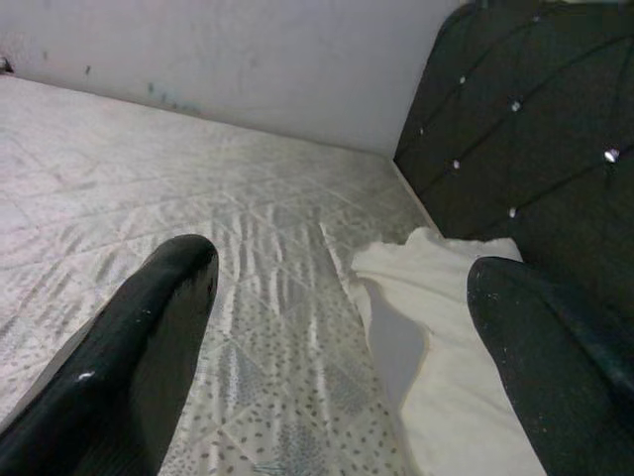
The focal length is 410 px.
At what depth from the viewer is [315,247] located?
2.875 feet

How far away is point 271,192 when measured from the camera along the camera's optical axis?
40.70 inches

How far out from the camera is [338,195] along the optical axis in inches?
44.09

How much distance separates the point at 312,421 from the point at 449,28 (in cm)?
117.7

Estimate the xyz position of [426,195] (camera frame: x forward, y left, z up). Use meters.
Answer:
(1.189, -0.313, 0.119)

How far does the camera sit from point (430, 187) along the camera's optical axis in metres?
1.169

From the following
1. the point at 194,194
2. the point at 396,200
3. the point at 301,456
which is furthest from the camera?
the point at 396,200

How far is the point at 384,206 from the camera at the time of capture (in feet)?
3.710

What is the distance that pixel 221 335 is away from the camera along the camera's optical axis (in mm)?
606

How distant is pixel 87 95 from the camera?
1.275 metres

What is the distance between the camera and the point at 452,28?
3.899ft

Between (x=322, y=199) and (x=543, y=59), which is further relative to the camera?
(x=322, y=199)

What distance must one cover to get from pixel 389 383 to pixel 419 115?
1008 mm

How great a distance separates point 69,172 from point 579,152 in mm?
1014

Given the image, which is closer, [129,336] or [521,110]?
[129,336]

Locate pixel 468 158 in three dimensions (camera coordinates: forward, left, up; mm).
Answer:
(1004, -369, 195)

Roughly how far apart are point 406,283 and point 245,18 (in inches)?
40.68

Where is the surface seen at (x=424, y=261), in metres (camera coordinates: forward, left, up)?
(0.658, -0.170, -0.041)

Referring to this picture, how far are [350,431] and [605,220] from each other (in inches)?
19.71

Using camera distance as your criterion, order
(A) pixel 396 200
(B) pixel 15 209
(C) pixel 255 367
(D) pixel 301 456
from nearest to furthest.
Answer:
1. (D) pixel 301 456
2. (C) pixel 255 367
3. (B) pixel 15 209
4. (A) pixel 396 200

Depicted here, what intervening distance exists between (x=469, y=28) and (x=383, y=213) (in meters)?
0.559

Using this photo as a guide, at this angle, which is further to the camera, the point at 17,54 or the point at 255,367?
the point at 17,54

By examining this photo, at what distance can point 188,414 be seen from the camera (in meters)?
0.490
